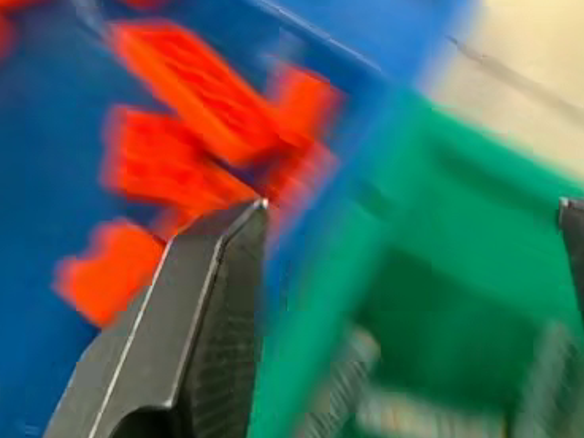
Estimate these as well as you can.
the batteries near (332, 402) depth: 20.4 centimeters.
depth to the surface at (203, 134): 21.1 centimeters.
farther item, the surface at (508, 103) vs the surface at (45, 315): The surface at (508, 103).
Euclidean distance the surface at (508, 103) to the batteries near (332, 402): 13.7 centimeters.
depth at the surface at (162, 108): 22.7 centimeters.
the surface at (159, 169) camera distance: 21.1 centimeters.
